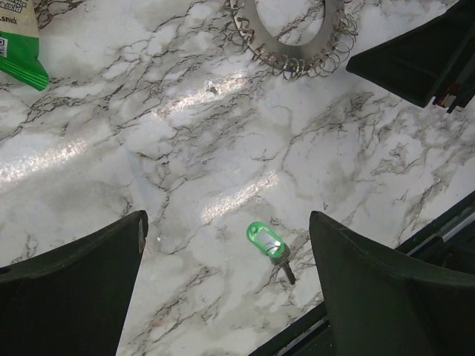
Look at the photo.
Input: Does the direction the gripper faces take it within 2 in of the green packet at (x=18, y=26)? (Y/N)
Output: N
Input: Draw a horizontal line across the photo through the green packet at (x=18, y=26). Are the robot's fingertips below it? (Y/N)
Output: Y
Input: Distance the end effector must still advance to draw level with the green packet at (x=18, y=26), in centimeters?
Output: 11.6
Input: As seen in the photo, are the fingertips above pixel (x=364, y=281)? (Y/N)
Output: Y
